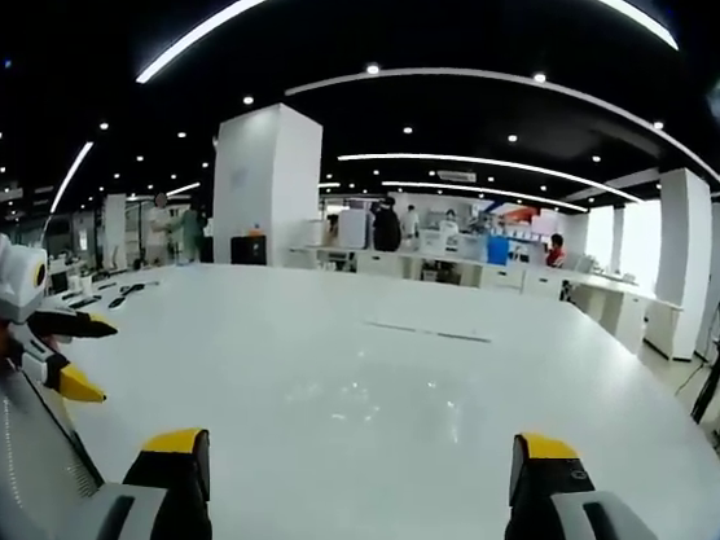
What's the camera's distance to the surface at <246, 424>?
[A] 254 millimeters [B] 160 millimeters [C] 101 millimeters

[A] 254 millimeters

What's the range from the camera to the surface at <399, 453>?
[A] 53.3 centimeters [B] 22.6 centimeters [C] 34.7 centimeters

[B] 22.6 centimeters

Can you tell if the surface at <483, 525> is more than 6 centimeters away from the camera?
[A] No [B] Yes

[B] Yes

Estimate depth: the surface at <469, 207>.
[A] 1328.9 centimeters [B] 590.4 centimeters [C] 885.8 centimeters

[B] 590.4 centimeters

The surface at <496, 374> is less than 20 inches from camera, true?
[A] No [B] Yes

[B] Yes

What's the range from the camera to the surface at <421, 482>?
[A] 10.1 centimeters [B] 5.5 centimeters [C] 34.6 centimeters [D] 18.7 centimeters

[D] 18.7 centimeters

